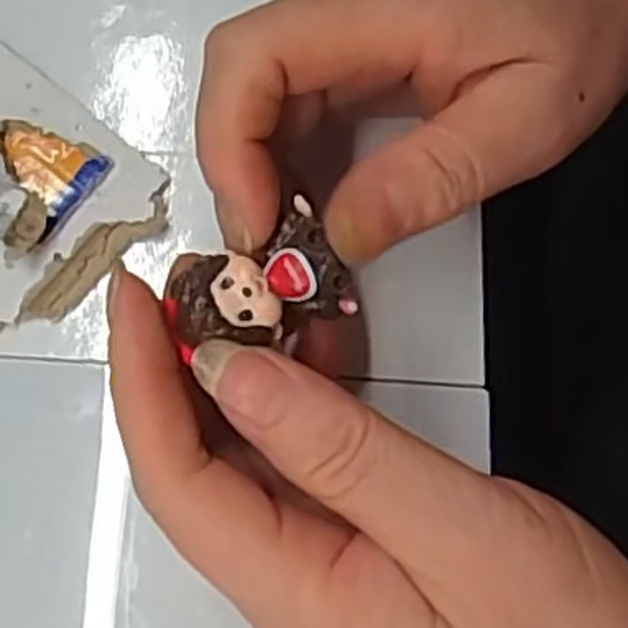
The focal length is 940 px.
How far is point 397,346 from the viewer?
269 mm

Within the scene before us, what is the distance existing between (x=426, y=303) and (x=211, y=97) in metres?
0.098

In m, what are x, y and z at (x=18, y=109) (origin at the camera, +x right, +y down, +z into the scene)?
(-0.090, -0.062, 0.276)

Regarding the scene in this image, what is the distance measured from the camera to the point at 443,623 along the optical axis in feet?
0.629

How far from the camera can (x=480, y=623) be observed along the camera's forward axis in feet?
0.623

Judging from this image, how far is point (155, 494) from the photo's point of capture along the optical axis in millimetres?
195

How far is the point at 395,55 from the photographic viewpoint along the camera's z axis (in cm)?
20.6

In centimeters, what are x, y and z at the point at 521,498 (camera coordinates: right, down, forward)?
(3.9, 3.5, 19.9)

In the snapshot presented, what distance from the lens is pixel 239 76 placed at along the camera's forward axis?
0.194 m

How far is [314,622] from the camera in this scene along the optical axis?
190mm

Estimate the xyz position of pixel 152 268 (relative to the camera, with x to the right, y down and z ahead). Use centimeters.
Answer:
(-4.7, -1.3, 27.1)

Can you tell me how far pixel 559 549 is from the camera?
193 mm

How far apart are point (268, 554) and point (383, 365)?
0.087 meters

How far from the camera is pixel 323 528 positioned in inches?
8.03

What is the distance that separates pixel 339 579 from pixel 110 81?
0.164 meters

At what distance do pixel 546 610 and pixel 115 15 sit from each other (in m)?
0.203

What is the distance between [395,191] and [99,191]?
0.346ft

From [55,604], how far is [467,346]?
13.1 cm
